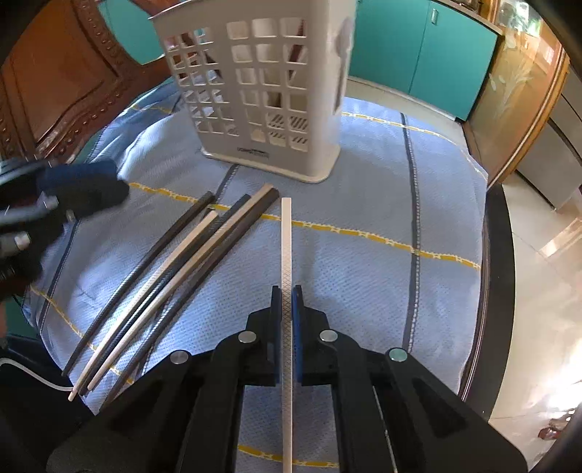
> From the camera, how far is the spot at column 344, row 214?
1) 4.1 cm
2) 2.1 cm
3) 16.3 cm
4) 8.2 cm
3
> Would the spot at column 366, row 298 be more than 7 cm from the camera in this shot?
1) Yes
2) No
1
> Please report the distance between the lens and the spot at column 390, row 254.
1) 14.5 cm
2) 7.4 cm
1
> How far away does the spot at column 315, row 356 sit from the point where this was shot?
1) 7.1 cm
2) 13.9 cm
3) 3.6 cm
1
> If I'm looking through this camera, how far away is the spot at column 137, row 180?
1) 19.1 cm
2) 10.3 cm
1
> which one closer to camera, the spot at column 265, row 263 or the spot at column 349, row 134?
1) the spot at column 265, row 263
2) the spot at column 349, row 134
1
